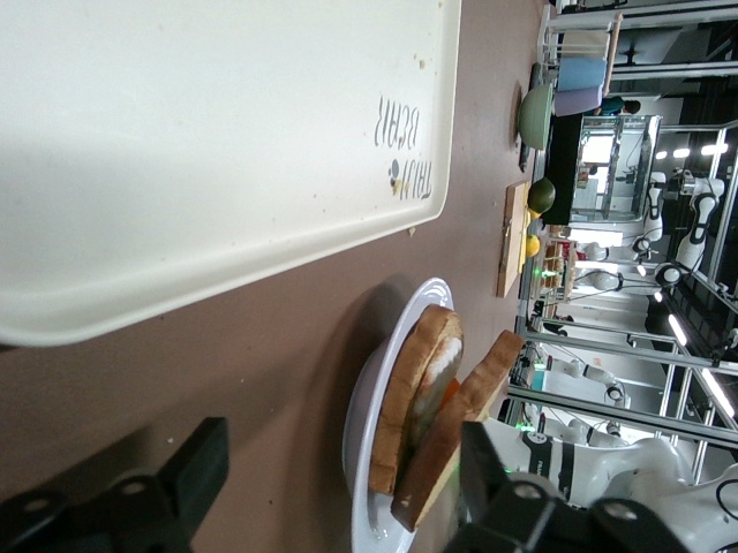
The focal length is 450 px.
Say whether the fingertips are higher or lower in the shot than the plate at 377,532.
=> higher
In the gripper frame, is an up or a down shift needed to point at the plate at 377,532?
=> down
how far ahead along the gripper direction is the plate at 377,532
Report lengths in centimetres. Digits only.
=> 12.7
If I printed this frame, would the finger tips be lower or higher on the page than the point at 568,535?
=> higher
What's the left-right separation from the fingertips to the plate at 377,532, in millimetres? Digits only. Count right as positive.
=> 13
